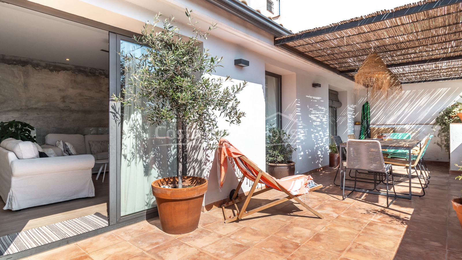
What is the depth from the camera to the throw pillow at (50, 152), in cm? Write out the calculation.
Opposite edges: (42, 148), (57, 155)
Actual size across the view ~ 29.4 cm
Size in pixels = sqrt((57 - 42)**2 + (155 - 148)**2) = 17 px
Focal length ~ 260 px
Depth = focal length * actual size / size in pixels = 260 * 29.4 / 17 = 449.6 cm
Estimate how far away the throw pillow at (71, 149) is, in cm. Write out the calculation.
Opposite edges: (64, 141), (74, 154)
Actual size across the view ~ 35.9 cm
Size in pixels = sqrt((74 - 64)**2 + (154 - 141)**2) = 16 px
Depth = focal length * actual size / size in pixels = 260 * 35.9 / 16 = 583.4 cm
